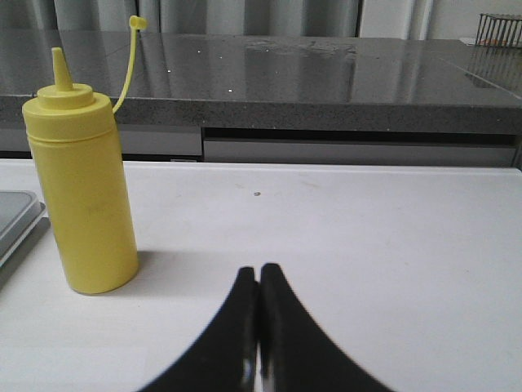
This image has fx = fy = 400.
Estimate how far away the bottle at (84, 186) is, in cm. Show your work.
True size ≈ 19.9 cm
Edges: (53, 48), (108, 290)
Size in pixels = √((108 − 53)² + (290 − 48)²) = 248 px
Distance = focal length × true size ÷ size in pixels = 400 × 19.9 ÷ 248 = 32.1 cm
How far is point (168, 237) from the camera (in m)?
0.429
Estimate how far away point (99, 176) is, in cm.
31.5
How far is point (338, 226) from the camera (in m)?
0.450
